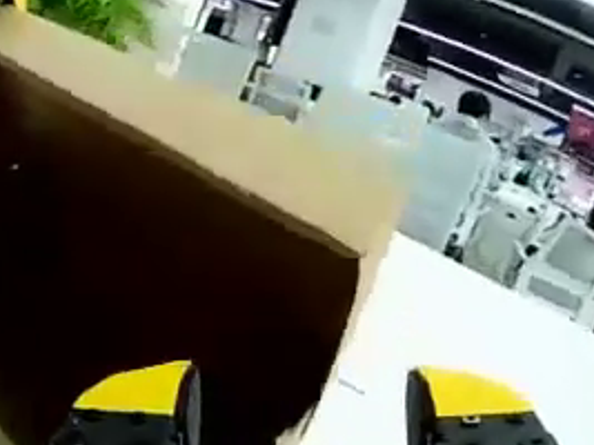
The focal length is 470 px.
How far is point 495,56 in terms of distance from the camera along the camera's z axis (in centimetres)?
370.5

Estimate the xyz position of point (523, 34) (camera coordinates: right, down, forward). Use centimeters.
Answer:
(202.7, -159.6, 354.5)

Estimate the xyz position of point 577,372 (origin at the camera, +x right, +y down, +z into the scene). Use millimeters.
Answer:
(356, 204, 503)

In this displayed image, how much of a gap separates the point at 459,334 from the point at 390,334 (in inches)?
4.23

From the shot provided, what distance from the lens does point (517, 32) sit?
3552 millimetres

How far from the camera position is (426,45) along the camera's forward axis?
3.85m

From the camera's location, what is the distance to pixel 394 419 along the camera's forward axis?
39.6 centimetres

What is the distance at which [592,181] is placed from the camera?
2942mm

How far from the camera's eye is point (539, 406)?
42.2cm

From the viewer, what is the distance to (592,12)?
3.07m

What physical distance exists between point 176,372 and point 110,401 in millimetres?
19

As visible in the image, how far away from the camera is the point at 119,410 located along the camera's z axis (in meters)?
0.09

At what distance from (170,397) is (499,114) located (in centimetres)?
361.0

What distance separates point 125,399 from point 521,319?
2.436 ft

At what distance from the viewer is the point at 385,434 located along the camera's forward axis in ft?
1.21

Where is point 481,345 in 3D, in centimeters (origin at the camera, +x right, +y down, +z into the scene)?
(24.6, 17.1, 58.2)
